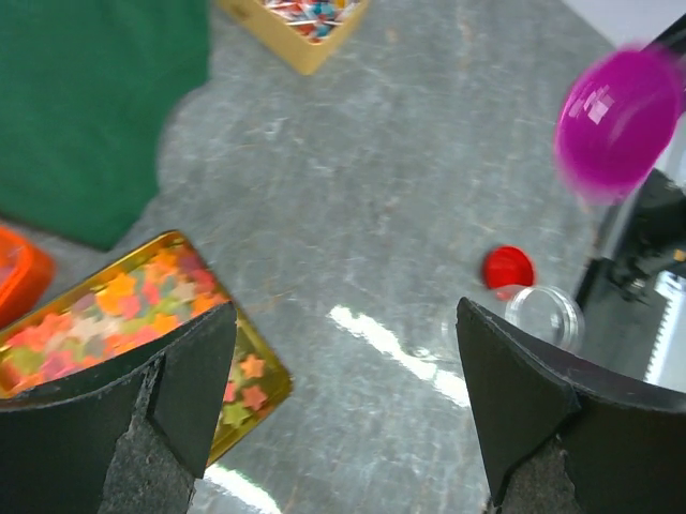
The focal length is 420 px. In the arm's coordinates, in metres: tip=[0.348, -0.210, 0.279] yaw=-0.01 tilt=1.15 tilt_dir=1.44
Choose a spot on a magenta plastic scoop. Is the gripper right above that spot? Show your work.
Magenta plastic scoop: at (623, 107)
Going straight down, the gripper lands at: (278, 347)
Offset right in the image ~ 0.154 m
Offset up in the image ~ 0.114 m
Image right, in the arm's axes = (cos(yaw), sin(yaw)) = (cos(-0.01), sin(-0.01)) = (1.000, -0.010)
Image up, in the arm's axes = (-sin(yaw), cos(yaw)) = (0.010, 1.000)
Move = offset right * image right + offset up * image up = 0.154 * (1.000, -0.010) + 0.114 * (0.010, 1.000) = (0.155, 0.112) m
New position = tip + move = (0.348, -0.210) + (0.155, 0.112) = (0.503, -0.098) m
Length of the move = sqrt(0.155**2 + 0.112**2) = 0.191 m
Lined up (within 0.02 m)? 0.191 >= 0.02, so no
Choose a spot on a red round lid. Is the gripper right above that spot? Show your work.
Red round lid: at (508, 267)
Going straight down, the gripper lands at: (278, 347)
Offset right in the image ~ 0.260 m
Offset up in the image ~ 0.094 m
Image right, in the arm's axes = (cos(yaw), sin(yaw)) = (cos(-0.01), sin(-0.01)) = (1.000, -0.010)
Image up, in the arm's axes = (-sin(yaw), cos(yaw)) = (0.010, 1.000)
Move = offset right * image right + offset up * image up = 0.260 * (1.000, -0.010) + 0.094 * (0.010, 1.000) = (0.261, 0.091) m
New position = tip + move = (0.348, -0.210) + (0.261, 0.091) = (0.609, -0.119) m
Length of the move = sqrt(0.261**2 + 0.091**2) = 0.276 m
Lined up (within 0.02 m)? 0.276 >= 0.02, so no
